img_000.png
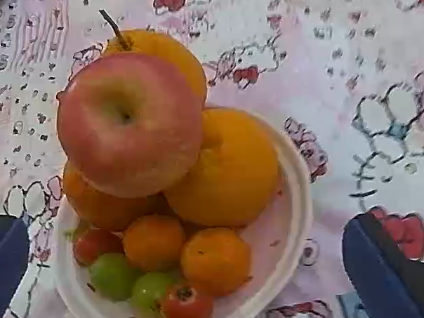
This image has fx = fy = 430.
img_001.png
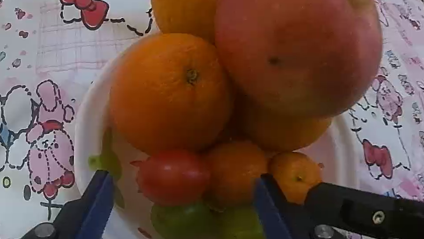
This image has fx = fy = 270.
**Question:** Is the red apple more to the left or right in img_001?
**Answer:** right

